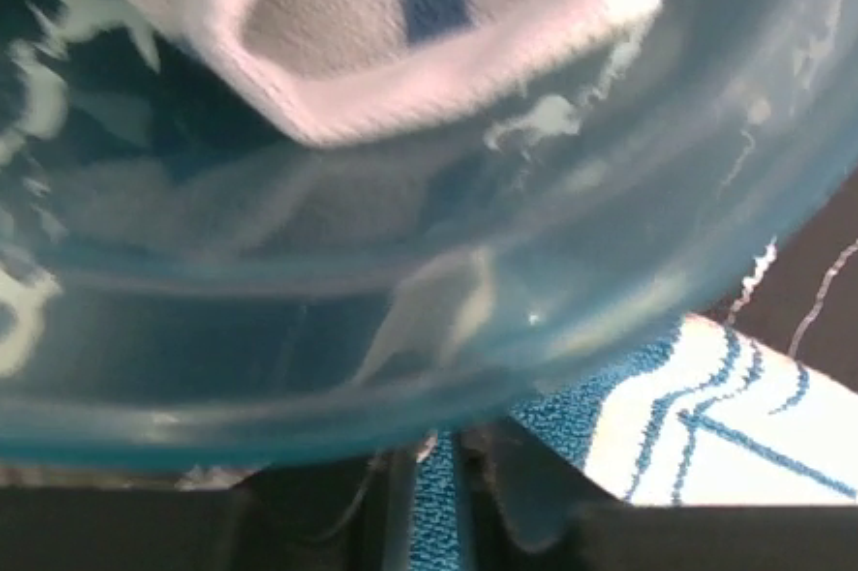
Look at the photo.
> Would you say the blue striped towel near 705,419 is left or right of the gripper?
The blue striped towel near 705,419? right.
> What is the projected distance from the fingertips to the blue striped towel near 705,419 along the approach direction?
It's 0.3 inches.
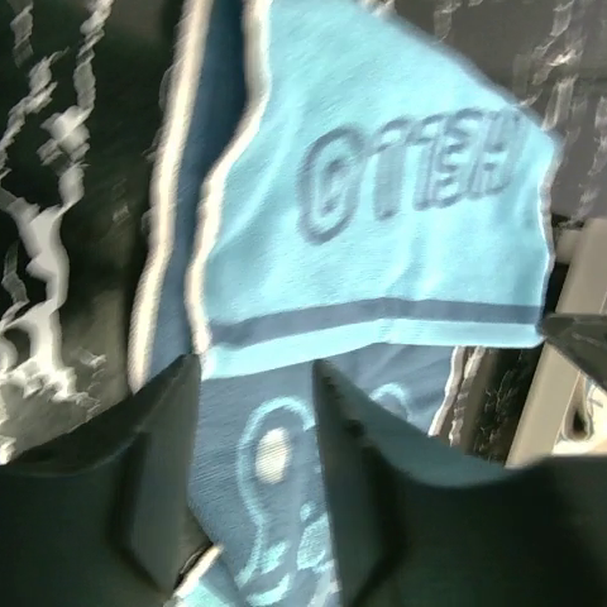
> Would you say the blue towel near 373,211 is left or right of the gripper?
The blue towel near 373,211? right.
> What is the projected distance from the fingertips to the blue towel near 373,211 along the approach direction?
It's 4.0 inches.
